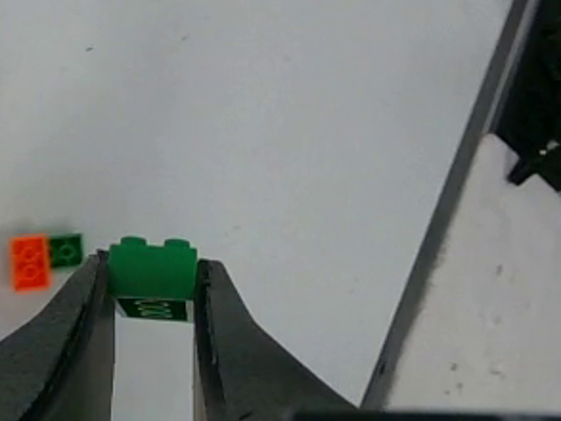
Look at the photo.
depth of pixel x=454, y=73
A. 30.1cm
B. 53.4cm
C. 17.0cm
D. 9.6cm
B
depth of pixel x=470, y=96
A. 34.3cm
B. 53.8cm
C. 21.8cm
B
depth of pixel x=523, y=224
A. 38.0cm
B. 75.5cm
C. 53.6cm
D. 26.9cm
C
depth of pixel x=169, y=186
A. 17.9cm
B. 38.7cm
B
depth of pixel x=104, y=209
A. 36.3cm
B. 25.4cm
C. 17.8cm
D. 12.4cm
A
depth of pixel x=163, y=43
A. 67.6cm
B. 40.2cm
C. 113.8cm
B
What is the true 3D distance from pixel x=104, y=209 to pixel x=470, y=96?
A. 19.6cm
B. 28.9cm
B
